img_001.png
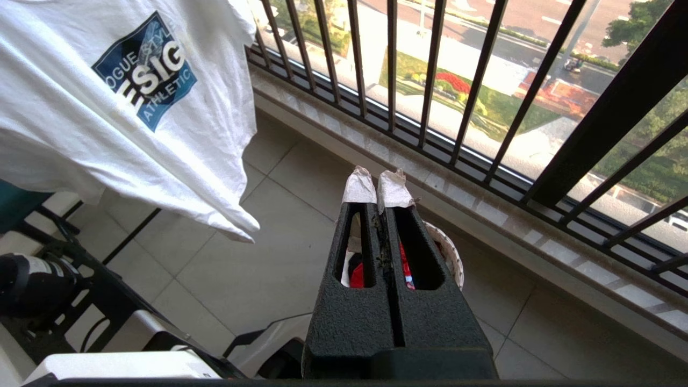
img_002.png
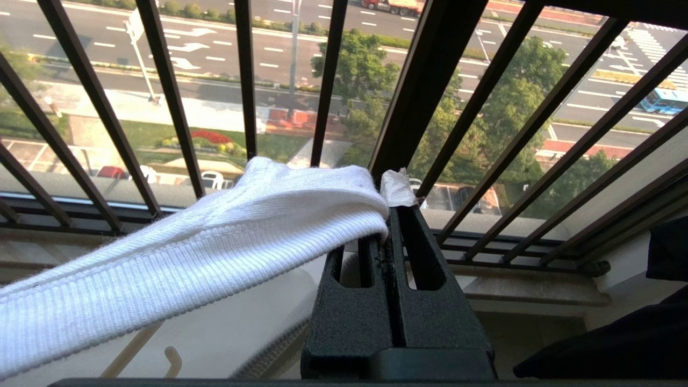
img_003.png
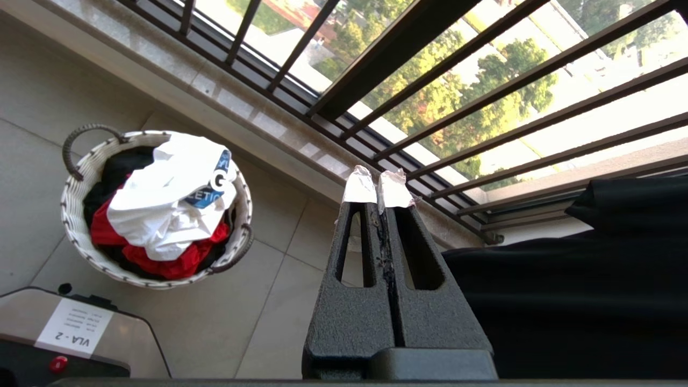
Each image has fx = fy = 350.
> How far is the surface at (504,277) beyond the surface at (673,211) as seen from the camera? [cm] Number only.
15.5
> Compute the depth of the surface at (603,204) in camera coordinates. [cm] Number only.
40.8
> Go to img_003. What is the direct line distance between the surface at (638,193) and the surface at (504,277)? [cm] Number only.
20.9
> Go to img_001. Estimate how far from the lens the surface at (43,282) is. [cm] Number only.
48.5
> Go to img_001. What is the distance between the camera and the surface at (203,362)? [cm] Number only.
47.7
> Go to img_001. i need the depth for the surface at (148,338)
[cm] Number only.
48.2
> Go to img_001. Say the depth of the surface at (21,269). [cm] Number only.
47.1
